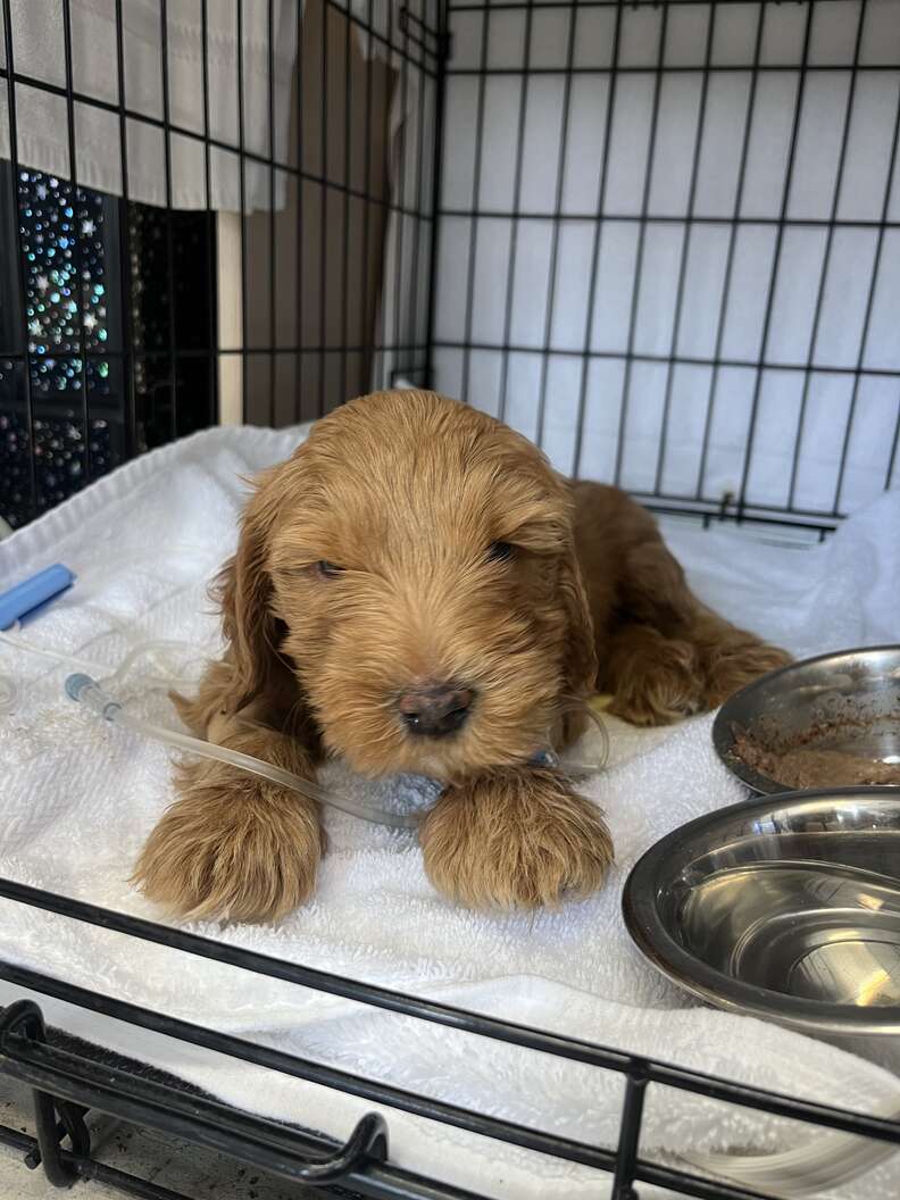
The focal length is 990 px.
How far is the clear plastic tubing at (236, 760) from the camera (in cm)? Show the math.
Edges: (65, 685), (405, 831)
Physical span ≈ 12.4 cm
Span in the image = sqrt((405 - 65)^2 + (831 - 685)^2) = 370 px
Depth = focal length * physical span / span in the image = 990 * 12.4 / 370 = 33.2 cm
